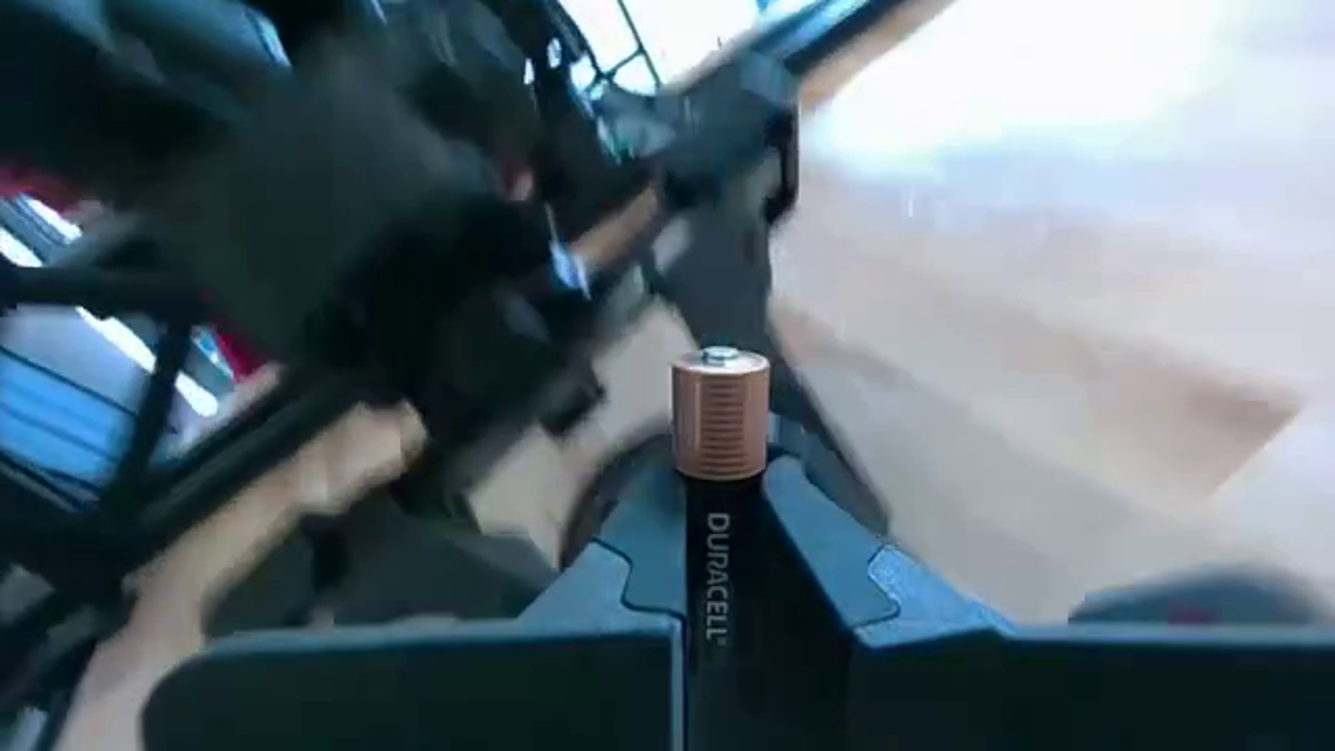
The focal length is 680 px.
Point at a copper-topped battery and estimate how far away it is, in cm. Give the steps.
Position in the image: (720, 374)
Opposite edges: (720, 347), (720, 480)
Apparent span = 480 - 347 = 133 px
Actual span ~ 1.9 cm
Distance = focal length * actual span / apparent span = 680 * 1.9 / 133 = 9.7 cm
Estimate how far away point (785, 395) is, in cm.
15.3
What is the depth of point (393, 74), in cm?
11.1
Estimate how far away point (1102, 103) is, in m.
0.26
